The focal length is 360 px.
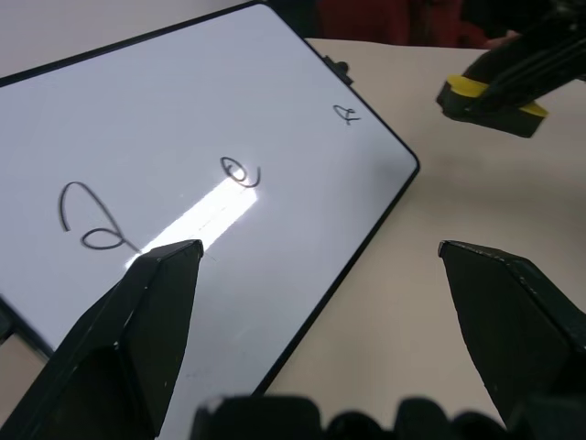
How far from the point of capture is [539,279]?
0.071 m

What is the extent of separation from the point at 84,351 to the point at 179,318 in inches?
1.13

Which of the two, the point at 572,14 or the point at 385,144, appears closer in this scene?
the point at 572,14

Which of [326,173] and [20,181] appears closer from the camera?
[20,181]

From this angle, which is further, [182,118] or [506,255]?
[182,118]

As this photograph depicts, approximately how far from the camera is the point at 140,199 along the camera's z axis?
0.631ft

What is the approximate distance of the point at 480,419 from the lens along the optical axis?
0.177ft

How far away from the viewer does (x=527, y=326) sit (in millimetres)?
68

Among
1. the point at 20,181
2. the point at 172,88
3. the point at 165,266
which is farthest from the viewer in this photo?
the point at 172,88

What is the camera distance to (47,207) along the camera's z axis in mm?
167

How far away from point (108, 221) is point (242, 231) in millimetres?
73

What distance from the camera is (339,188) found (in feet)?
0.871

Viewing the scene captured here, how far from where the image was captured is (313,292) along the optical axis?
0.745ft

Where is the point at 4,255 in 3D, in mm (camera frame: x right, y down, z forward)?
(-124, 15, 152)

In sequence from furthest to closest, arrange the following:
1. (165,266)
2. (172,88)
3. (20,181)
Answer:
(172,88)
(20,181)
(165,266)

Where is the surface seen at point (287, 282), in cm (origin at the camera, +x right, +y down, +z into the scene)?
(-0.4, 3.8, 22.0)

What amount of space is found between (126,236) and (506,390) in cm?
17.0

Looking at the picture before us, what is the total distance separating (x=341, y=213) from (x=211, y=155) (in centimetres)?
9.8

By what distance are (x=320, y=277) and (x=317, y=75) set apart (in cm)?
16.6

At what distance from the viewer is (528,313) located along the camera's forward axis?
0.068 m

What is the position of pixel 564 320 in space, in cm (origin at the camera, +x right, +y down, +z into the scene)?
(4.8, 1.7, 6.2)

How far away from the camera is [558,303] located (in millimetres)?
66

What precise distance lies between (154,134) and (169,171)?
0.081 feet
